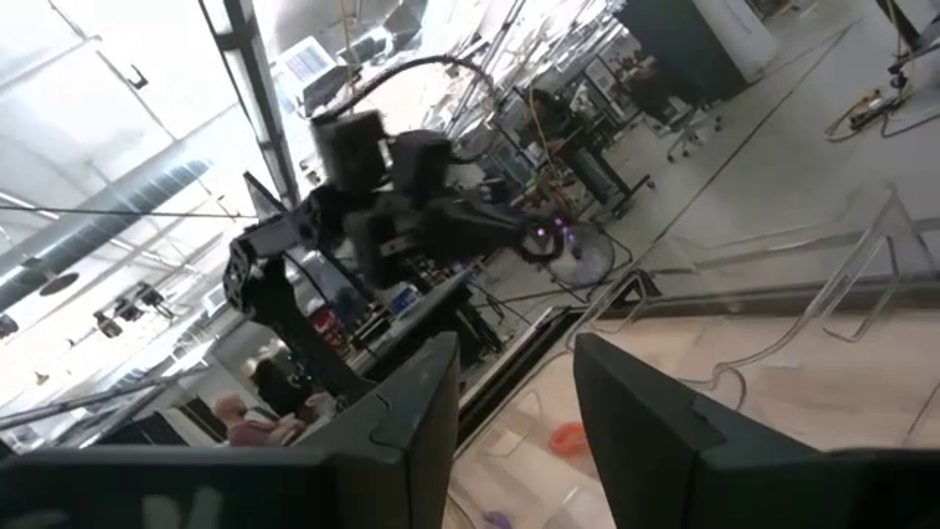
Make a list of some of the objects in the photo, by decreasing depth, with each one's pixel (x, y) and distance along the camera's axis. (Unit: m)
office chair: [696, 119], 4.557 m
black cabinet: [685, 49], 4.468 m
silver air duct: [25, 269], 3.012 m

